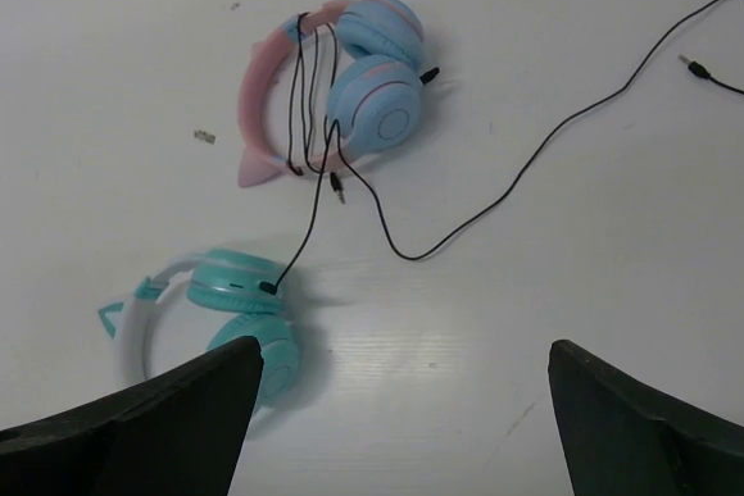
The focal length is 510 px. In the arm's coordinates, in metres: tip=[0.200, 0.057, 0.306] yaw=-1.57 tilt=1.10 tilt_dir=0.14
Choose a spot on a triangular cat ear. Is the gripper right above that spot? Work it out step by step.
Triangular cat ear: pixel (254, 172)
Spot straight below the gripper: (510, 378)
Offset right in the picture ≈ -0.250 m
Offset up in the picture ≈ 0.210 m
Picture right, in the arm's axes = (cos(yaw), sin(yaw)) = (cos(-1.57), sin(-1.57)) = (0.001, -1.000)
Picture up, in the arm's axes = (-sin(yaw), cos(yaw)) = (1.000, 0.001)
Move = offset right × picture right + offset up × picture up = -0.250 × (0.001, -1.000) + 0.210 × (1.000, 0.001) = (0.210, 0.250) m
Goal = tip + move = (0.200, 0.057) + (0.210, 0.250) = (0.410, 0.307) m
Length of the move = √(0.210² + 0.250²) = 0.326 m
Lined up (within 0.02 m)? 0.326 ≥ 0.02, so no
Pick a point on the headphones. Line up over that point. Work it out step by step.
Headphones: pixel (375, 99)
Spot straight below the gripper: (510, 378)
Offset right in the picture ≈ -0.097 m
Offset up in the picture ≈ 0.235 m
Picture right, in the arm's axes = (cos(yaw), sin(yaw)) = (cos(-1.57), sin(-1.57)) = (0.001, -1.000)
Picture up, in the arm's axes = (-sin(yaw), cos(yaw)) = (1.000, 0.001)
Move = offset right × picture right + offset up × picture up = -0.097 × (0.001, -1.000) + 0.235 × (1.000, 0.001) = (0.235, 0.097) m
Goal = tip + move = (0.200, 0.057) + (0.235, 0.097) = (0.435, 0.154) m
Length of the move = √(0.235² + 0.097²) = 0.254 m
Lined up to begin with (within 0.02 m)? 0.254 ≥ 0.02, so no
